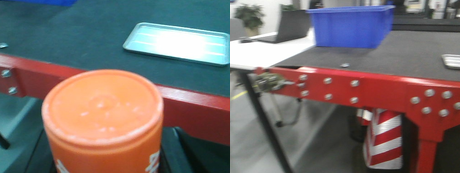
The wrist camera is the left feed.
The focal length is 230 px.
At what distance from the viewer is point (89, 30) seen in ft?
2.037

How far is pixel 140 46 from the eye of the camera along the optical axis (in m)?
0.540

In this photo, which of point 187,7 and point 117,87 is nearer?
point 117,87

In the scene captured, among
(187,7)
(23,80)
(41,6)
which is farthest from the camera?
(41,6)

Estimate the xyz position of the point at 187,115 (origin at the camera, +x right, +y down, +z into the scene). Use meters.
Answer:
(0.132, 0.053, 0.421)

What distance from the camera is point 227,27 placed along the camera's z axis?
1.948ft

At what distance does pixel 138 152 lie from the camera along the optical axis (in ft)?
0.242

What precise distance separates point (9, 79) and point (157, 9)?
0.466 m

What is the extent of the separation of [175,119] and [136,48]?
191 millimetres

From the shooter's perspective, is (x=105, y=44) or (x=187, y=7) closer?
(x=105, y=44)

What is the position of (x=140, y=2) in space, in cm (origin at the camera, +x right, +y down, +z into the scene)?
(8.2, -27.4, 74.2)

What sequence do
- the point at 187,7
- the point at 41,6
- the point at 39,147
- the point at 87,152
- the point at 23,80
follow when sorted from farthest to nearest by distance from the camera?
the point at 41,6 → the point at 187,7 → the point at 23,80 → the point at 39,147 → the point at 87,152

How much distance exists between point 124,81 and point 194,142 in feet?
0.118

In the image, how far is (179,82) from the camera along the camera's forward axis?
1.459 ft

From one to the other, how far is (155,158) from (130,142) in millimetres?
18

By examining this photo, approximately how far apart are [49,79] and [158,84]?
24.2 cm

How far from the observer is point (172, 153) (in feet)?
0.294

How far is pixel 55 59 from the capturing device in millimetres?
533

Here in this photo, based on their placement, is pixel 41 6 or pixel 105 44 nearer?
pixel 105 44

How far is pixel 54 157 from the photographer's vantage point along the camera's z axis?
8.0 centimetres

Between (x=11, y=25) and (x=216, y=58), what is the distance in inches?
22.55

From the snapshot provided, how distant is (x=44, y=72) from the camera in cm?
50.2

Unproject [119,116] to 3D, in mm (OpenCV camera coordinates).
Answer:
(2, 10, 78)
